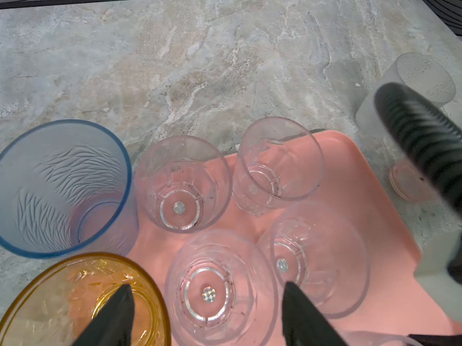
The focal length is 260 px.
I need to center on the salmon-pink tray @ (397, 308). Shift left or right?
right
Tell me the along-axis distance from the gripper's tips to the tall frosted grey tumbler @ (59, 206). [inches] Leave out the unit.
4.7
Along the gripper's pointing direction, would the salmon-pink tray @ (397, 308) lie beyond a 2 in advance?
yes
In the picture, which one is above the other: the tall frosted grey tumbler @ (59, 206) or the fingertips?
the tall frosted grey tumbler @ (59, 206)
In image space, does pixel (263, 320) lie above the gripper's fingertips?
no
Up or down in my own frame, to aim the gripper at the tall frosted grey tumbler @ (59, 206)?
down
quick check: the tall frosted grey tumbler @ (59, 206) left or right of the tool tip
left
